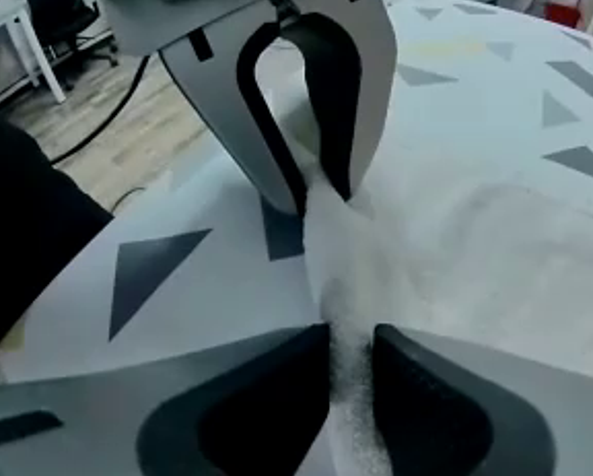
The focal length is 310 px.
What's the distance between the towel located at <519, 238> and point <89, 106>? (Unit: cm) 247.4 centimetres
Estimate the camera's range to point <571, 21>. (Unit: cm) 106.5 centimetres
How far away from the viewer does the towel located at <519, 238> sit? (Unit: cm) 15.5 centimetres
